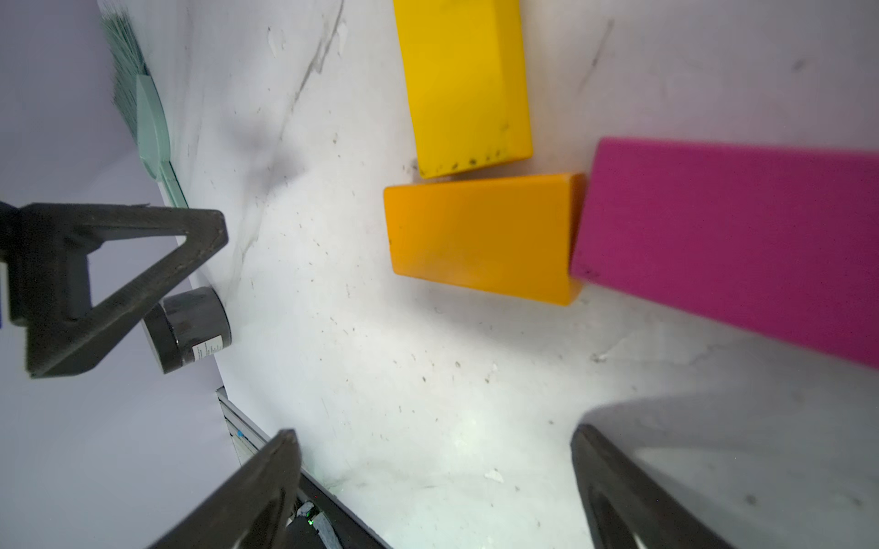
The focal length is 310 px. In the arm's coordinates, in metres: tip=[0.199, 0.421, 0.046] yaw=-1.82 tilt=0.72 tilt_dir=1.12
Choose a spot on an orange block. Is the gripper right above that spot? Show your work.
Orange block: at (479, 239)
Going straight down, the gripper lands at: (488, 390)
Offset right in the picture ~ 0.002 m
Offset up in the picture ~ 0.059 m
Picture right, in the arm's axes = (cos(yaw), sin(yaw)) = (cos(-1.82), sin(-1.82)) = (-0.247, -0.969)
Picture up, in the arm's axes = (-sin(yaw), cos(yaw)) = (0.969, -0.247)
Move = offset right * picture right + offset up * picture up = 0.002 * (-0.247, -0.969) + 0.059 * (0.969, -0.247) = (0.057, -0.017) m
Goal = tip + move = (0.199, 0.421) + (0.057, -0.017) = (0.256, 0.404) m
Distance to move = sqrt(0.057**2 + (-0.017)**2) = 0.059 m
Lined up (within 0.02 m)? 0.059 >= 0.02, so no
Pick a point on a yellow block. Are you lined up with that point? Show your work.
Yellow block: at (465, 81)
Going straight down, the gripper lands at: (488, 390)
Offset right in the picture ~ -0.004 m
Offset up in the picture ~ 0.095 m
Picture right, in the arm's axes = (cos(yaw), sin(yaw)) = (cos(-1.82), sin(-1.82)) = (-0.247, -0.969)
Picture up, in the arm's axes = (-sin(yaw), cos(yaw)) = (0.969, -0.247)
Move = offset right * picture right + offset up * picture up = -0.004 * (-0.247, -0.969) + 0.095 * (0.969, -0.247) = (0.093, -0.020) m
Goal = tip + move = (0.199, 0.421) + (0.093, -0.020) = (0.292, 0.401) m
Distance to move = sqrt(0.093**2 + (-0.020)**2) = 0.095 m
Lined up (within 0.02 m)? 0.095 >= 0.02, so no
